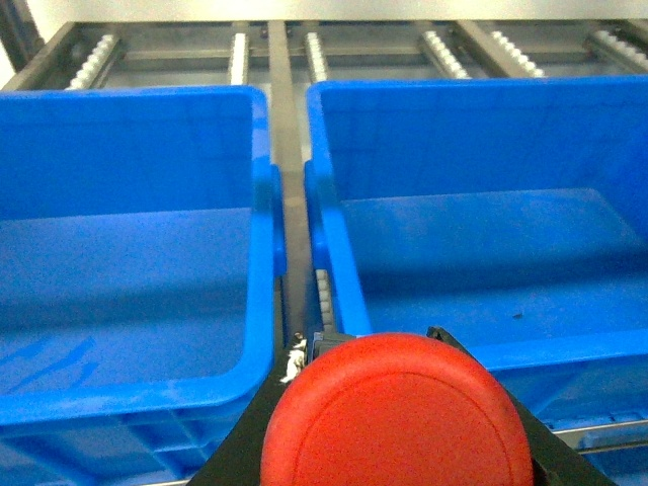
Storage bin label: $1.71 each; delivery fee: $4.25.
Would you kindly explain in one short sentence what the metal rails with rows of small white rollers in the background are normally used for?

They are normally used to let boxes or bins roll along easily.

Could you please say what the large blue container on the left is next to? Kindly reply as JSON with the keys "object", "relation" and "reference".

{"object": "left blue container", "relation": "next to", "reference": "right blue container"}

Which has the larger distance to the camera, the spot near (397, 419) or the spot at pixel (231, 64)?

The spot at pixel (231, 64)

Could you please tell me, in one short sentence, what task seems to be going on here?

The robot seems to be getting ready to pick or place items, though no items can be seen in the containers.

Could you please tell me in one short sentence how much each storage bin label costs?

Each storage bin label costs $1.71.

